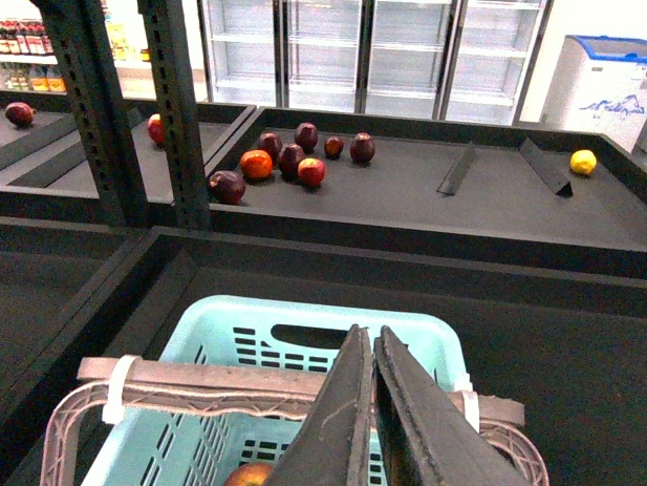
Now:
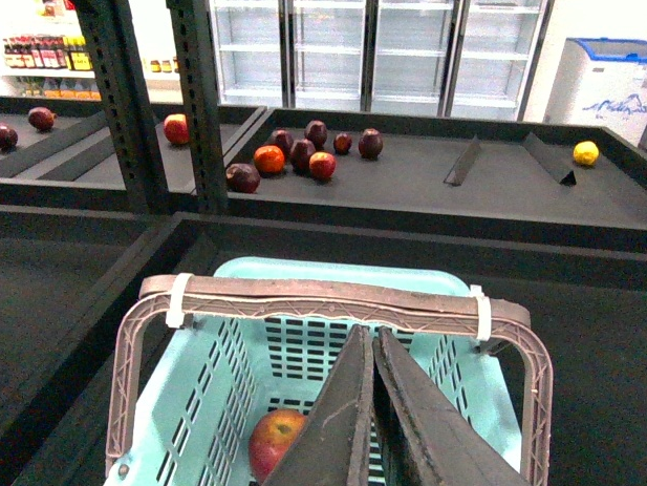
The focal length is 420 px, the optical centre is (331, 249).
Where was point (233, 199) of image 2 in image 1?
[215, 211]
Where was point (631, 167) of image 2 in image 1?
[630, 178]
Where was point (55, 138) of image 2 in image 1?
[32, 136]
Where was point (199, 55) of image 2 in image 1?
[175, 63]
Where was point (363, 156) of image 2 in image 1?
[354, 162]
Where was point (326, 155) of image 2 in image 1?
[316, 162]
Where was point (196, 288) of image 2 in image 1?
[140, 375]
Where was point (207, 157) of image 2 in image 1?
[185, 170]
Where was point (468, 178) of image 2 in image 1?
[462, 188]
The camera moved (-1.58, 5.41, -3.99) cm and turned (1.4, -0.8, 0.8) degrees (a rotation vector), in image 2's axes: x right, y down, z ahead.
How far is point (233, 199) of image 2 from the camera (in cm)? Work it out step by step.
Match in image 1: (215, 211)
Lens distortion: small
Without the rotation = (215, 211) rotated by (-1.4, 0.8, -0.8) degrees = (221, 223)
Disparity in y = 223 − 199 = 24 px
Pixels from centre = 223 − 249 = -26 px
Depth = (focal length × move down − pixels from centre × move ahead) / disparity = (420 × 5.41 − (-26) × (-3.99)) / 24 = (2272.2 − 103.74) / 24 = 2168.46 / 24 = 90.4 cm
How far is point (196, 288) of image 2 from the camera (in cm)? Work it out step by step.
Match in image 1: (140, 375)
Lens distortion: small
Without the rotation = (140, 375) rotated by (-1.4, 0.8, -0.8) degrees = (147, 388)
Disparity in y = 388 − 288 = 100 px
Pixels from centre = 388 − 249 = 139 px
Depth = (focal length × move down − pixels from centre × move ahead) / disparity = (420 × 5.41 − 139 × (-3.99)) / 100 = (2272.2 − (-554.61)) / 100 = 2826.81 / 100 = 28.3 cm
